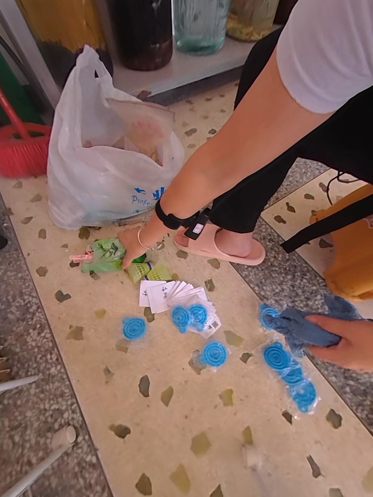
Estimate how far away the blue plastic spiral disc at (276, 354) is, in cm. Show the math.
Edge pixels: (269, 344), (283, 369)
True span ≈ 6.8 cm
Apparent span = √((283 − 269)² + (369 − 344)²) = 29 px
Focal length ≈ 200 px
Depth = focal length × true span ÷ apparent span = 200 × 6.8 ÷ 29 = 46.9 cm
